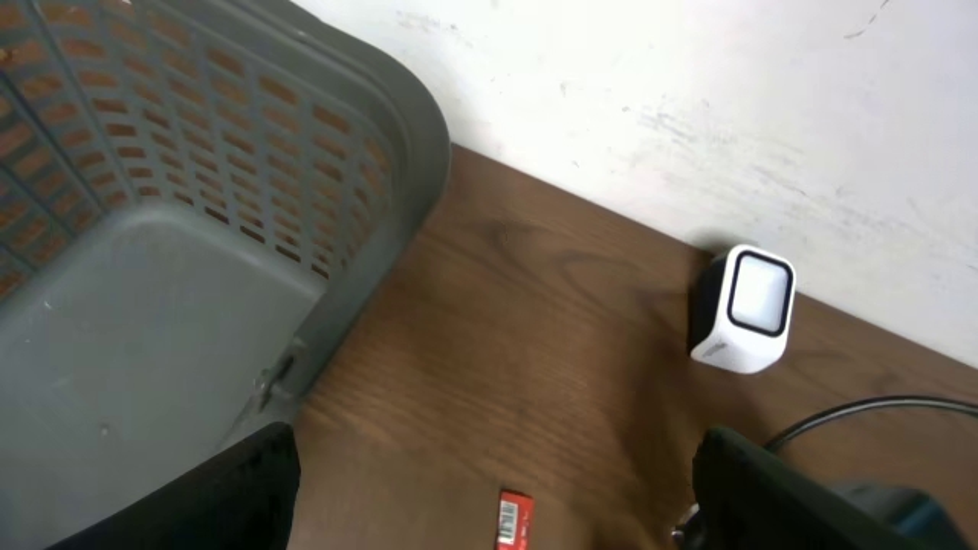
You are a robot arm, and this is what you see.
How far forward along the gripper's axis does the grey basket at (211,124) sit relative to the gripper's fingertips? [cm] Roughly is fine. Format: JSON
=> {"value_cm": 30}
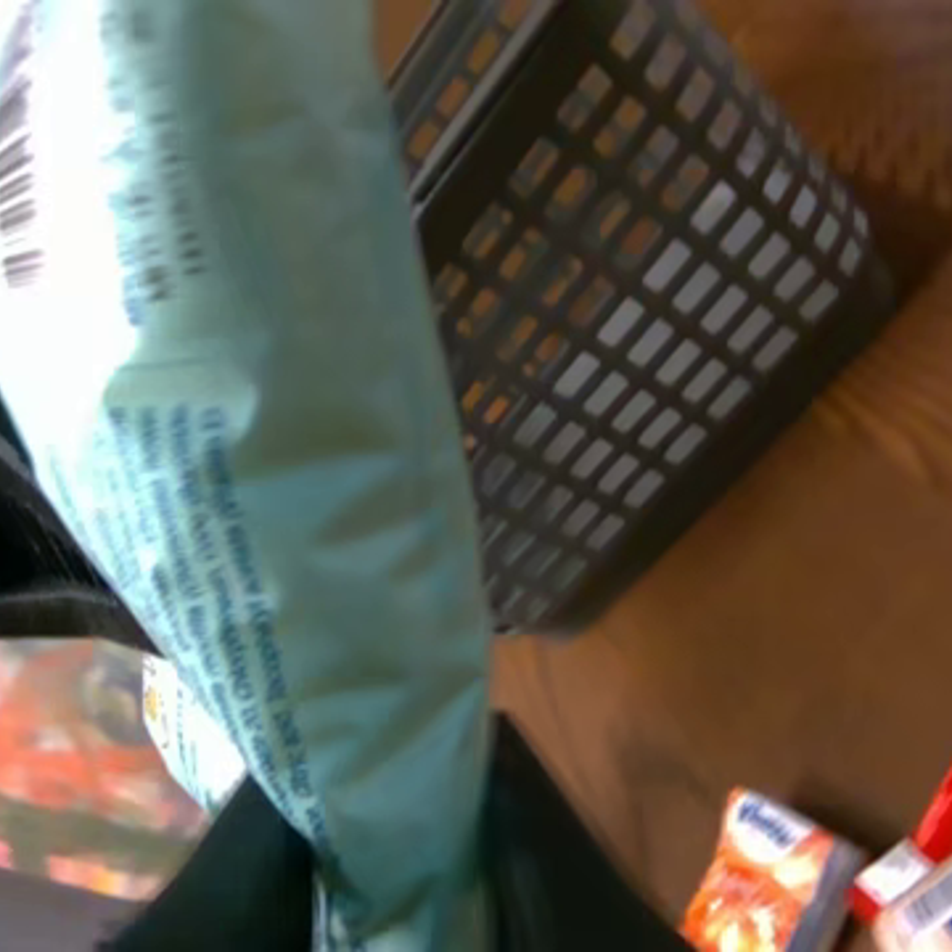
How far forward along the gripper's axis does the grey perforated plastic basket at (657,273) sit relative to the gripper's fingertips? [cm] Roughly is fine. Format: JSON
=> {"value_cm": 38}
